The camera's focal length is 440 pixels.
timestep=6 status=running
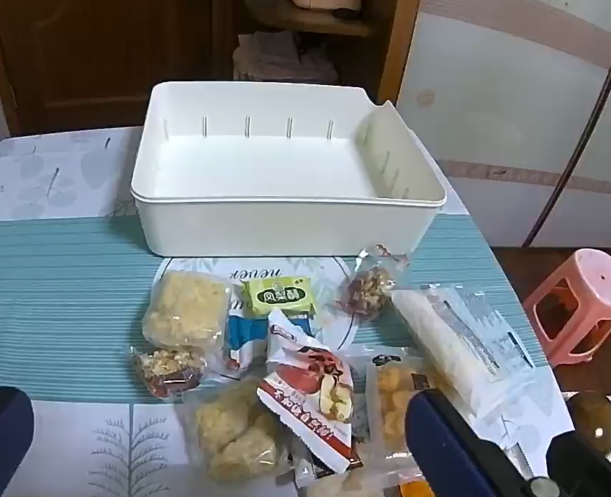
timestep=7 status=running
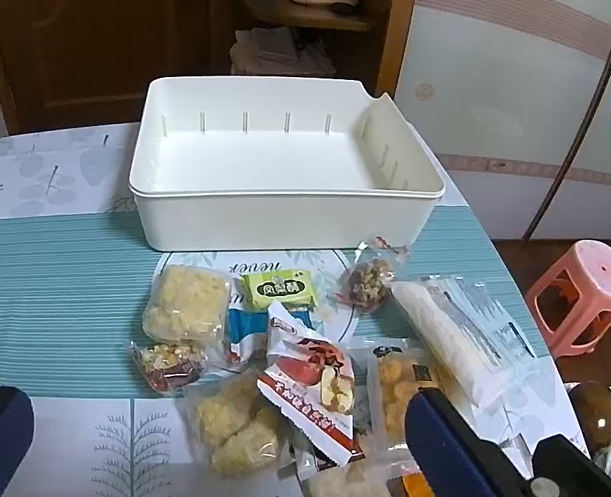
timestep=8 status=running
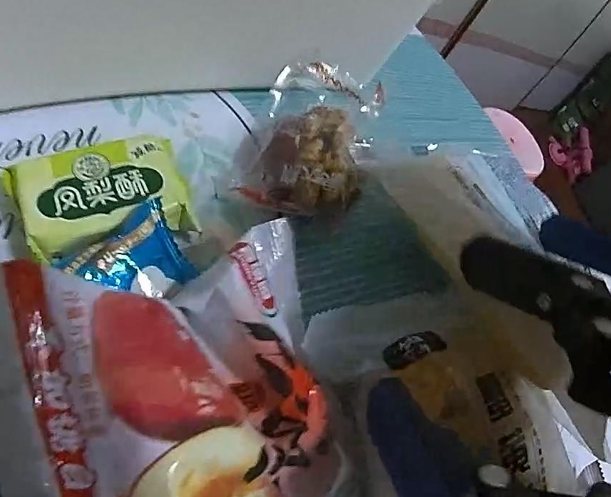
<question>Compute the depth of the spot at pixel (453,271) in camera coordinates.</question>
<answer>~154 mm</answer>
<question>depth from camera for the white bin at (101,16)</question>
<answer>~131 mm</answer>
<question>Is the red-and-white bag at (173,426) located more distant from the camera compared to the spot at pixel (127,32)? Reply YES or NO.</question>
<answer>NO</answer>
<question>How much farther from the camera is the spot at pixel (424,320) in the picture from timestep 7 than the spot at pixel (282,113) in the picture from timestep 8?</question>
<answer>157 mm</answer>
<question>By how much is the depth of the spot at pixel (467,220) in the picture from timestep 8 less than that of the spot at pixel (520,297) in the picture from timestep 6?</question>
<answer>1258 mm</answer>
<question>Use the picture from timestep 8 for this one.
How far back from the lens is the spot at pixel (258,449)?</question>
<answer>~83 mm</answer>
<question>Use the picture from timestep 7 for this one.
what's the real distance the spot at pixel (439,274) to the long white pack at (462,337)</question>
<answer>~129 mm</answer>
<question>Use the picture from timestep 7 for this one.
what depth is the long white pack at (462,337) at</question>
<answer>~351 mm</answer>
